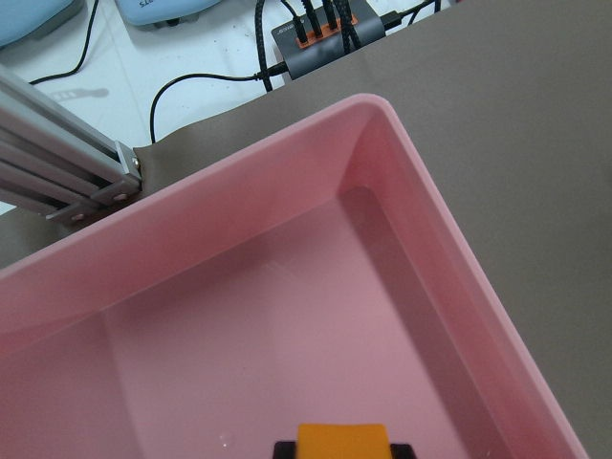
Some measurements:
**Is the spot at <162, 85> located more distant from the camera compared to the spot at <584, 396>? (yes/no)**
Yes.

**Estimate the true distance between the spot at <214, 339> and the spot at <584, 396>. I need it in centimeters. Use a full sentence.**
The segment joining the spot at <214, 339> and the spot at <584, 396> has a length of 22.3 cm.

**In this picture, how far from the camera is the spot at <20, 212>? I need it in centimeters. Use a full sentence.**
The z-distance from the camera to the spot at <20, 212> is 32.6 cm.

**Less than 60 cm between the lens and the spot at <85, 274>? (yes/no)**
Yes.

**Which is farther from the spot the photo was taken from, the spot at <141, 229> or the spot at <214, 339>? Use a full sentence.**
Of the spot at <141, 229> and the spot at <214, 339>, the more distant from the viewpoint is the spot at <214, 339>.

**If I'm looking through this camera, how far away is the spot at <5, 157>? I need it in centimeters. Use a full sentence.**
The distance between the lens and the spot at <5, 157> is 22.5 cm.

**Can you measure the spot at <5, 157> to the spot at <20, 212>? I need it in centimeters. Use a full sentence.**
The vector from the spot at <5, 157> to the spot at <20, 212> has a length of 11.9 cm.

